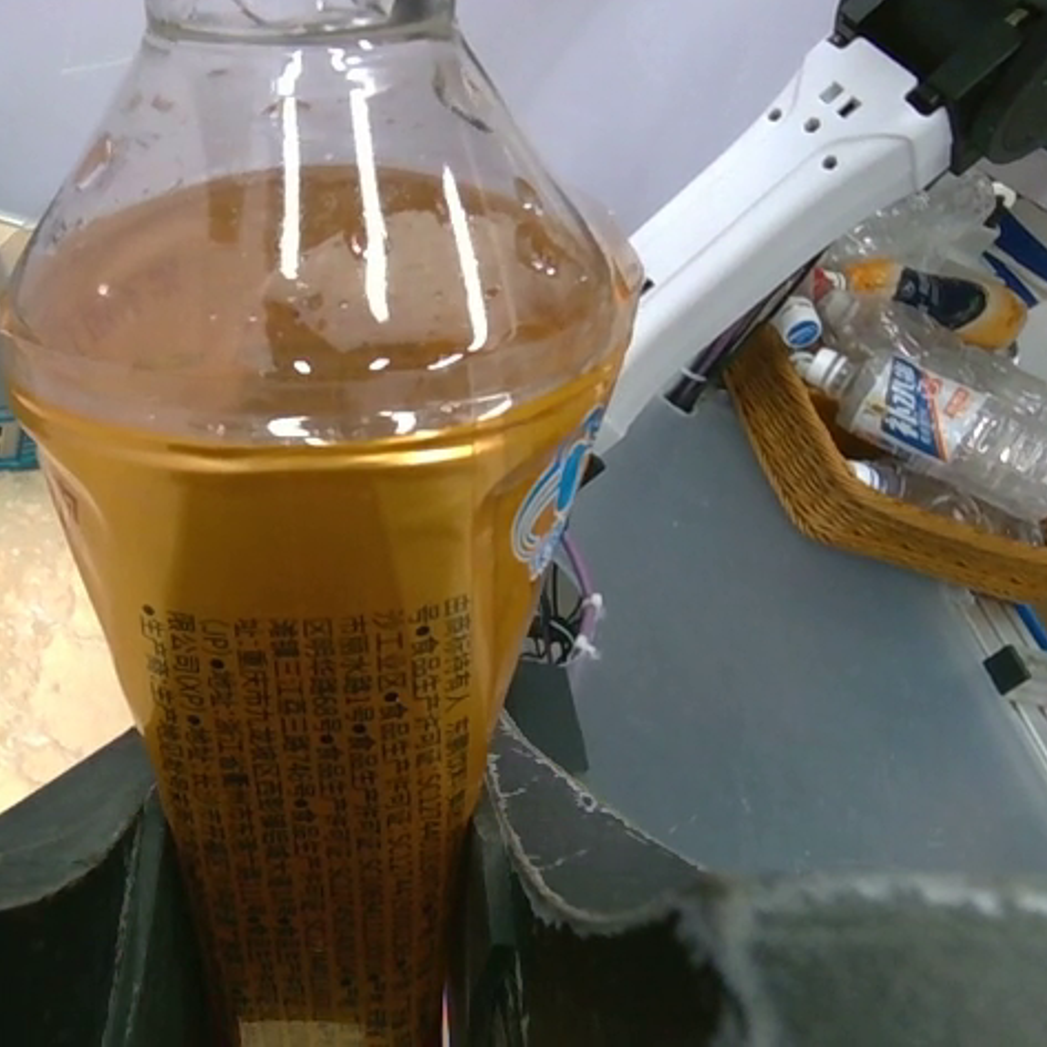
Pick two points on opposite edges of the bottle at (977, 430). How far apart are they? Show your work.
Physical size ≈ 6.8 cm
Edge pixels: (956, 486), (990, 399)
Size in pixels = √((990 - 956)² + (486 - 399)²) = 93 px
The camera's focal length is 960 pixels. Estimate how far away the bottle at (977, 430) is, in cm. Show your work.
Distance = focal length · physical size / size in pixels = 960 · 6.8 / 93 = 70.2 cm
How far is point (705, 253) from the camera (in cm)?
39.6
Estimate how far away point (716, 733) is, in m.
0.562
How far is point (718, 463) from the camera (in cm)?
76.5
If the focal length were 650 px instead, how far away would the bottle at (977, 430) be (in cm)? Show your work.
Distance = focal length · physical size / size in pixels = 650 · 6.8 / 93 = 47.5 cm
